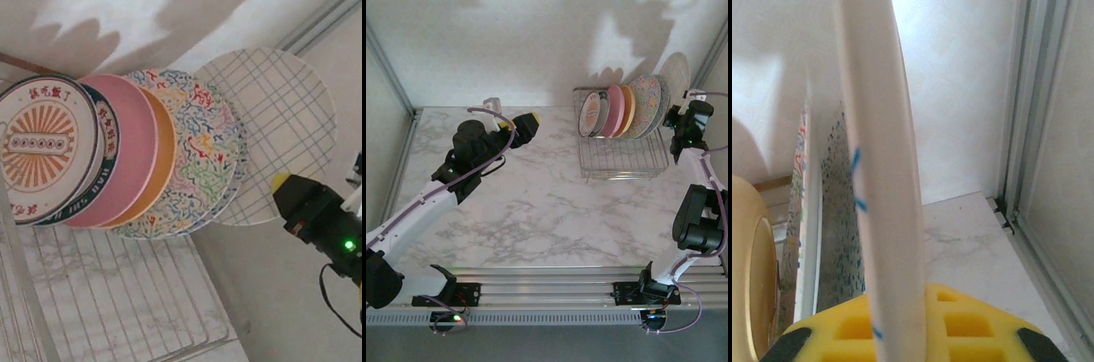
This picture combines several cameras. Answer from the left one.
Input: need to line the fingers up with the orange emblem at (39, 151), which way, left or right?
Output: Left.
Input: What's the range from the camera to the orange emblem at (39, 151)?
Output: 50.8cm.
